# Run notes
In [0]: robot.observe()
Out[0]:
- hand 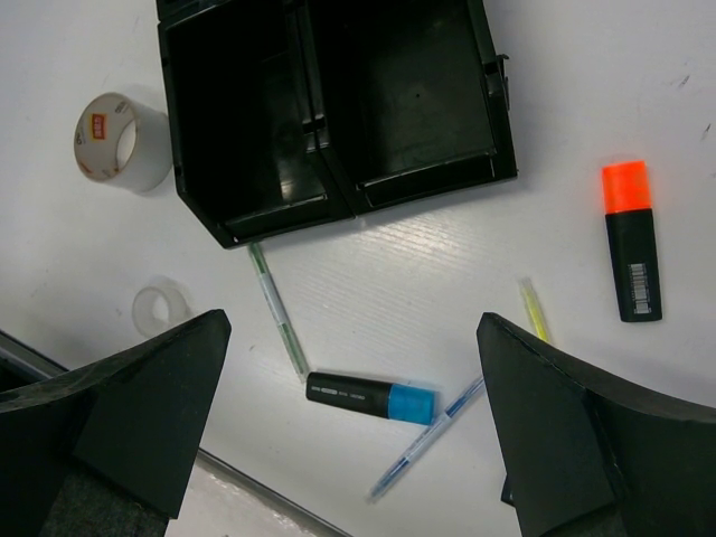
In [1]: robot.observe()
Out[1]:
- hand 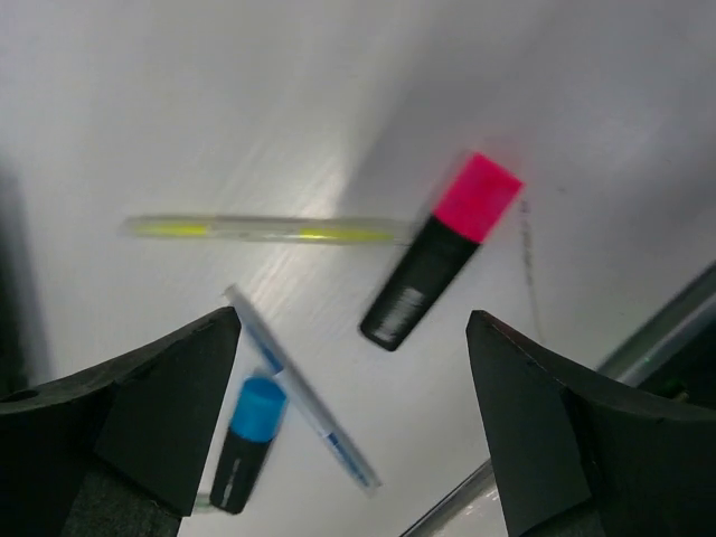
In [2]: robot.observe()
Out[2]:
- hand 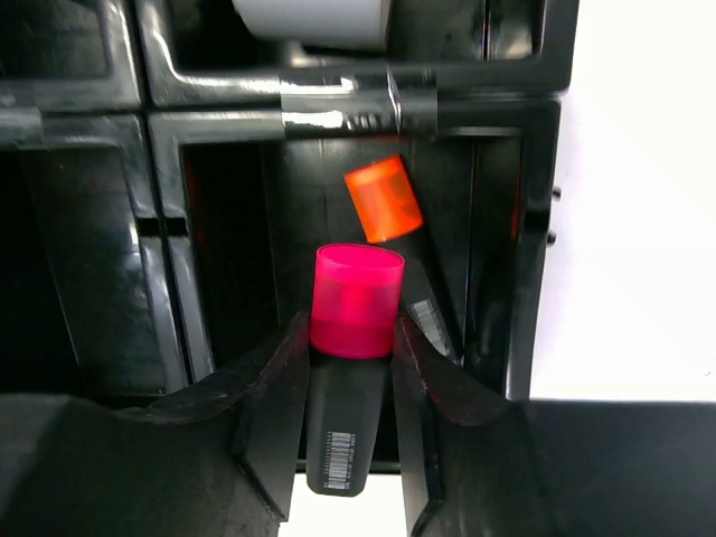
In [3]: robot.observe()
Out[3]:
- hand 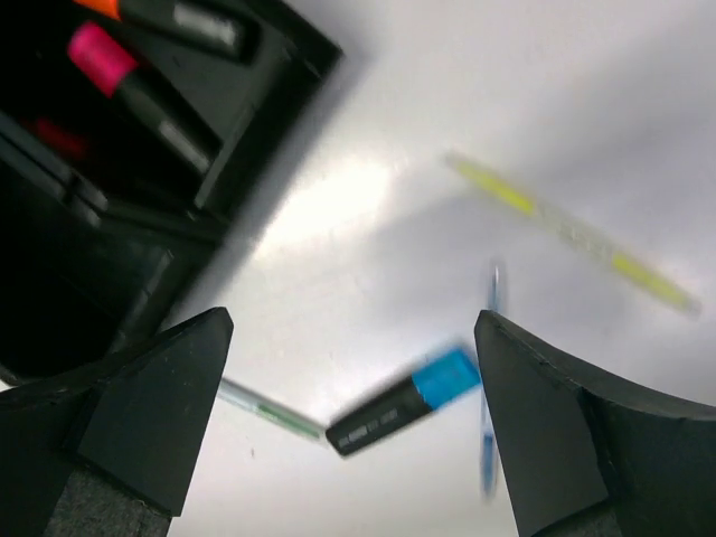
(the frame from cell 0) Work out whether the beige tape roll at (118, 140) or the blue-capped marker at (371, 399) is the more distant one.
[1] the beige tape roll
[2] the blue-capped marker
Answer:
[1] the beige tape roll
